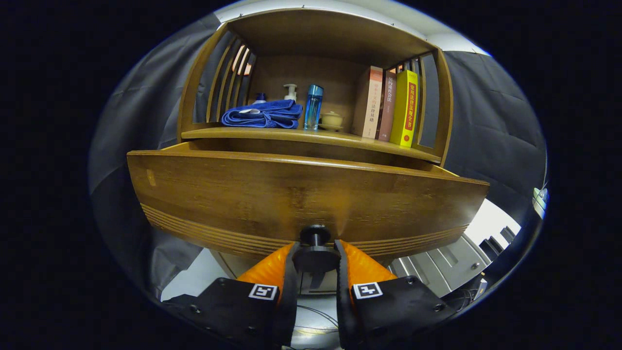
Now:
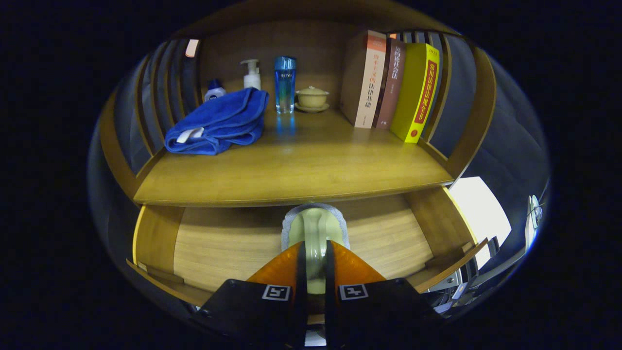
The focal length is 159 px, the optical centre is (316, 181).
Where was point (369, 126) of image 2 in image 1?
[373, 137]
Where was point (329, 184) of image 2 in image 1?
[344, 139]
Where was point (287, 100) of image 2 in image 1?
[314, 119]
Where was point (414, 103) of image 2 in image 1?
[403, 114]
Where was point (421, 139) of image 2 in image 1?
[412, 143]
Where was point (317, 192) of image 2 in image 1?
[337, 138]
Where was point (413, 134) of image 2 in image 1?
[405, 139]
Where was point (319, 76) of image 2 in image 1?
[338, 105]
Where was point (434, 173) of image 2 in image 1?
[423, 154]
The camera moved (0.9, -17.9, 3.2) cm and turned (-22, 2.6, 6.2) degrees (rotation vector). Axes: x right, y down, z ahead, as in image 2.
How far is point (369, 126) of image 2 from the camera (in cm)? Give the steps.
Same point in image 1: (373, 137)
Lens distortion: too large to triangulate
Depth ≈ 31.3 cm
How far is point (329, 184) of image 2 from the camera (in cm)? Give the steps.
Same point in image 1: (344, 139)
Lens distortion: too large to triangulate
Depth ≈ 17.5 cm
